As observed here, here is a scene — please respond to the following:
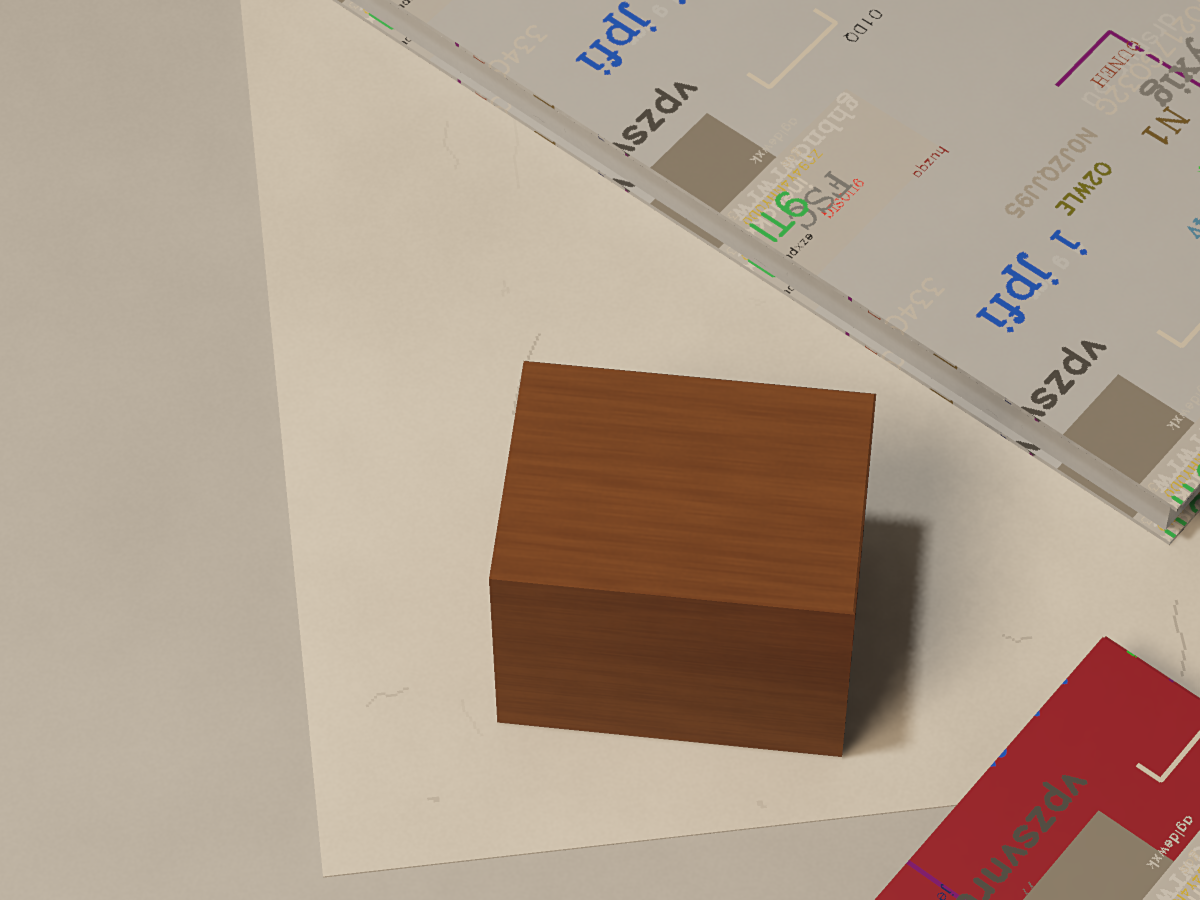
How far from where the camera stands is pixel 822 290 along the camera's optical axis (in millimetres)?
678

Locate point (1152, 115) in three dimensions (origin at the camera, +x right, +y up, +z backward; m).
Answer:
(0.099, 0.060, -0.692)

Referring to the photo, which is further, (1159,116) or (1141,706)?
(1159,116)

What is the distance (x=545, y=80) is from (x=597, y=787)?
0.140 meters

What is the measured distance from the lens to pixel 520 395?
0.617 meters

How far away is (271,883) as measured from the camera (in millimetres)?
620

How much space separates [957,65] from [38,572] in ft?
0.619

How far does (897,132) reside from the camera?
0.690m

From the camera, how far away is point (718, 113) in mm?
693

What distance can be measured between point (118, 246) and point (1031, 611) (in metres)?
0.176

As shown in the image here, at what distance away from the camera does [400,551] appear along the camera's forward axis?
655 mm

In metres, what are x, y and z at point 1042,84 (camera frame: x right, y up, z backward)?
(0.080, 0.066, -0.696)

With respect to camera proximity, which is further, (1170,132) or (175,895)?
(1170,132)

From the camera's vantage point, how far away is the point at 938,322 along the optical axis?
2.187ft

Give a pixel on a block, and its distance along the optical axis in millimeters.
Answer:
[680,557], 600 millimeters

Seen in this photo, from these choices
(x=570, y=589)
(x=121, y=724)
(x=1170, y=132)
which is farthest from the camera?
(x=1170, y=132)

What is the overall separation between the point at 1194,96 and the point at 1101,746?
137 mm

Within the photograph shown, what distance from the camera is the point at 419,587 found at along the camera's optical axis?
0.651 m
